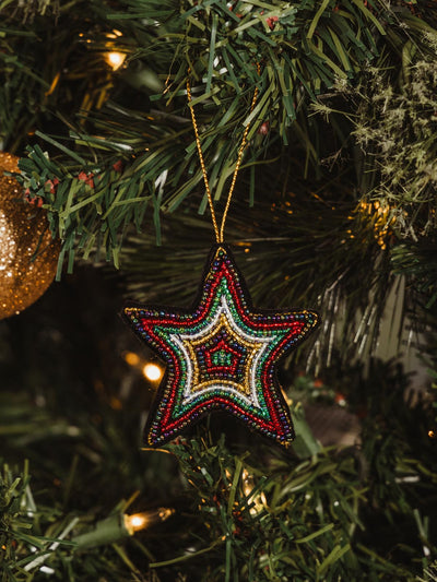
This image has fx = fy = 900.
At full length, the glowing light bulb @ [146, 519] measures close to 2.2cm.
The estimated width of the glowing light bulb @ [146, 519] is 0.7cm.
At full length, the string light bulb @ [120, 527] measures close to 4.5cm.
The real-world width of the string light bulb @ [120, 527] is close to 1.1cm.
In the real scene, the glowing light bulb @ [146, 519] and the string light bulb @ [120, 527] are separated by 1.2cm, point to point.
